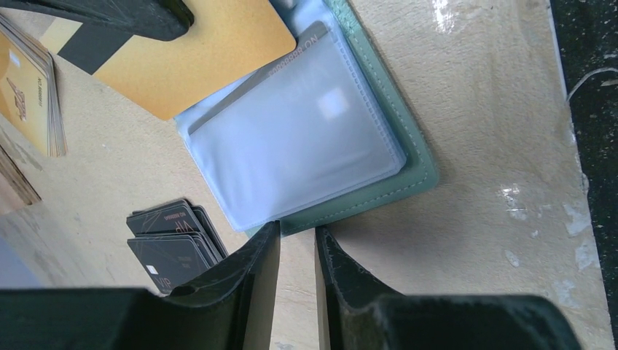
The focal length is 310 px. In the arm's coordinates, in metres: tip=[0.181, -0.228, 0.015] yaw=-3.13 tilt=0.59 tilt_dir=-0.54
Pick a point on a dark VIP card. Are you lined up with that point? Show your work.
Dark VIP card: at (168, 254)
Where the gripper would land: (297, 229)
Error right in the picture ≈ -0.102 m
Error up in the picture ≈ -0.063 m
Picture right, in the arm's axes = (cos(yaw), sin(yaw)) = (cos(-3.13), sin(-3.13)) = (-1.000, -0.012)
Picture up, in the arm's axes = (-sin(yaw), cos(yaw)) = (0.012, -1.000)
Move = error right × picture right + error up × picture up = -0.102 × (-1.000, -0.012) + (-0.063) × (0.012, -1.000) = (0.101, 0.064) m
Goal = tip + move = (0.181, -0.228) + (0.101, 0.064) = (0.282, -0.164) m
Distance to move = √(0.101² + 0.064²) = 0.120 m
Lined up (within 0.02 m)? 0.120 ≥ 0.02, so no
